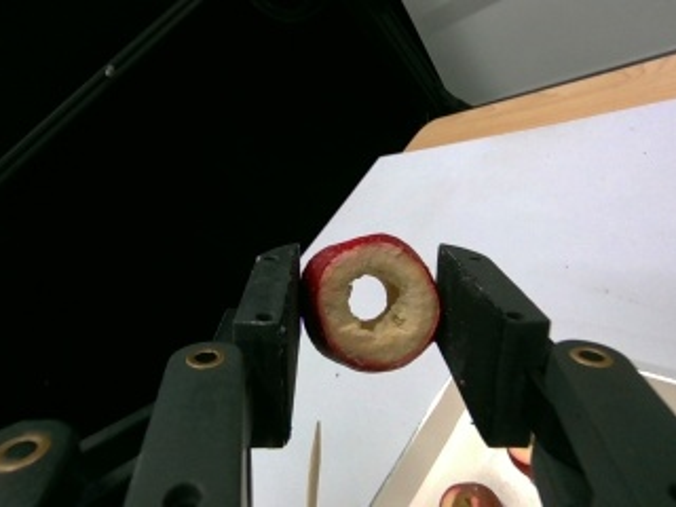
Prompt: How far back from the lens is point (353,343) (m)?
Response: 0.080 m

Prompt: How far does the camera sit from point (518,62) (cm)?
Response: 162.8 cm

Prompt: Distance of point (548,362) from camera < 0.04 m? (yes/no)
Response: No

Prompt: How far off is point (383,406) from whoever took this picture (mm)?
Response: 315 mm

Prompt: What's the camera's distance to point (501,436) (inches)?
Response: 2.9 in

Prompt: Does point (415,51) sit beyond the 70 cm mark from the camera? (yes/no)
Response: Yes

